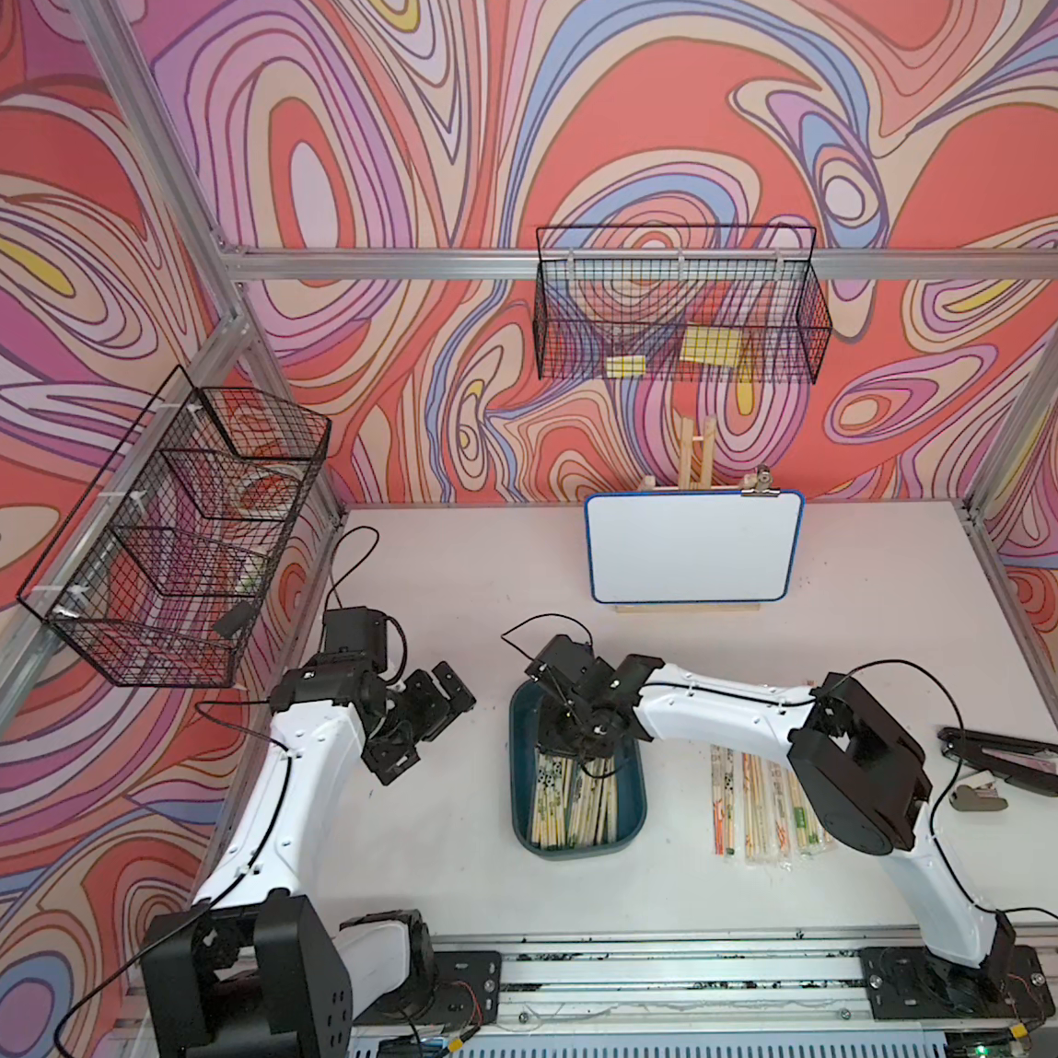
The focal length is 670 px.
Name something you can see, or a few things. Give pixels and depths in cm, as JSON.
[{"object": "red green chopstick pack", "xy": [756, 778], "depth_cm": 90.2}, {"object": "yellow note small", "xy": [616, 367], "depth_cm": 84.4}, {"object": "white board blue frame", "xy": [671, 547], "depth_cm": 96.4}, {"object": "wooden easel", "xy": [686, 485], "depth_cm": 91.6}, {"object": "yellow note large", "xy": [703, 344], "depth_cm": 91.3}, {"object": "metal binder clip", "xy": [757, 484], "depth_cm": 88.3}]
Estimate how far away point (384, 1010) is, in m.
0.684
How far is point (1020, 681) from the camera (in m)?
1.013
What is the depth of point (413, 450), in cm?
117.5
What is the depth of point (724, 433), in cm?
115.6
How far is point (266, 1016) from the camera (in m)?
0.413
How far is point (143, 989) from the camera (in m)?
0.392
